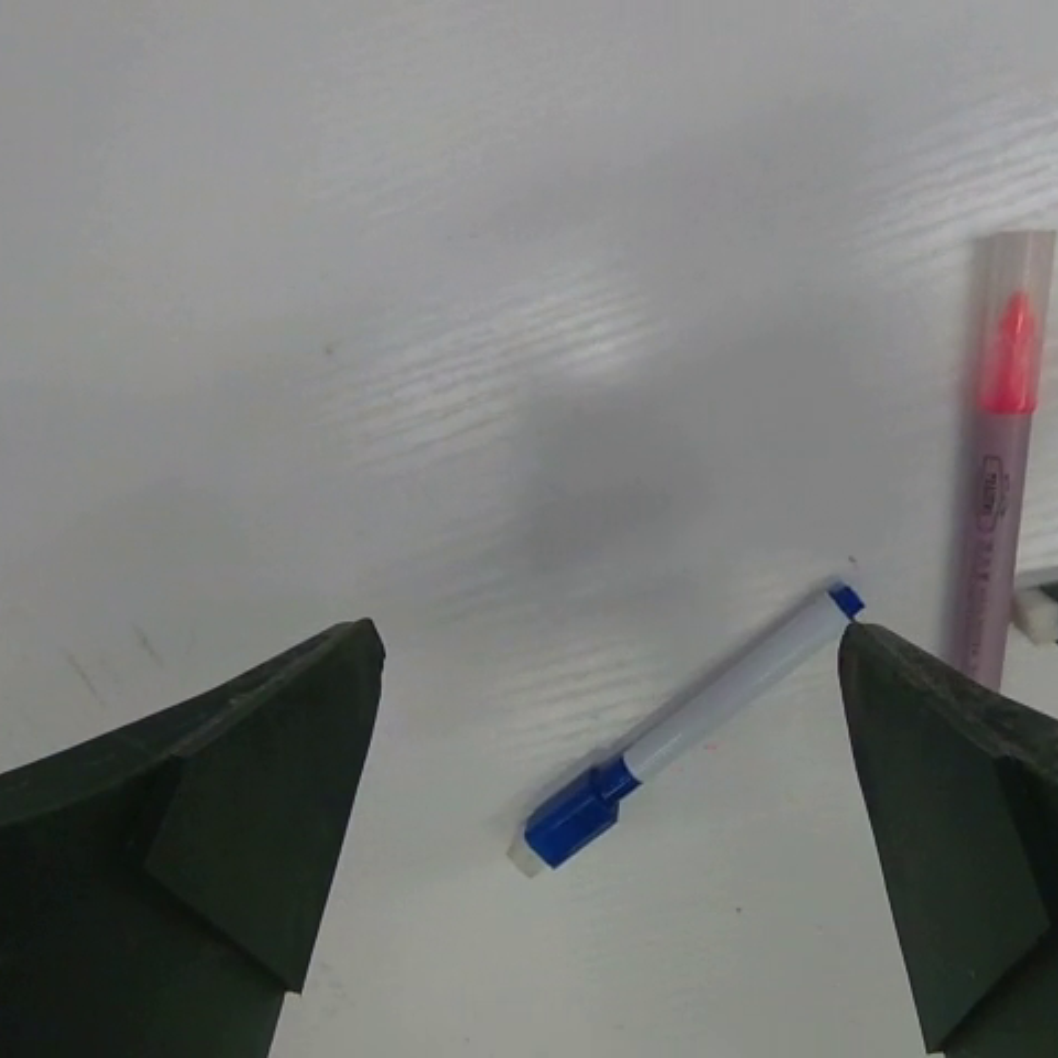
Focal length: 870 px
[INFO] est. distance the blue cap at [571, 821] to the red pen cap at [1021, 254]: 17 cm
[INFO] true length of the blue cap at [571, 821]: 3 cm
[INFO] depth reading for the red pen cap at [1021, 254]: 19 cm
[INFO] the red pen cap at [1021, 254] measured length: 4 cm
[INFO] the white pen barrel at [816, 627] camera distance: 21 cm
